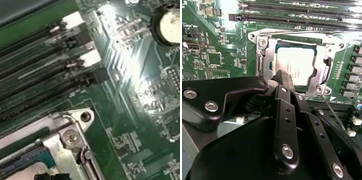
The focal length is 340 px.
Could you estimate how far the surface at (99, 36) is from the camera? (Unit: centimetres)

Roughly 18.8 cm from the viewpoint.

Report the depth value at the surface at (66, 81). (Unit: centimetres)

Estimated at 18.2 cm.

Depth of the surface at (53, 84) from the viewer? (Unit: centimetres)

18.1 cm from the camera.

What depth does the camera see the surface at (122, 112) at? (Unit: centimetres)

About 19.5 cm from the camera.

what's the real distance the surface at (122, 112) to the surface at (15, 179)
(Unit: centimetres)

Somewhere around 6.8 cm.

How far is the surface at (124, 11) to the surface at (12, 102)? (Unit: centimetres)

Around 7.9 cm, point to point.

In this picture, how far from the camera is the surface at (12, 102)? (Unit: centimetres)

Its depth is about 17.7 cm.

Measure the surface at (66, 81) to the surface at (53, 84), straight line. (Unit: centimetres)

Around 0.7 cm, point to point.

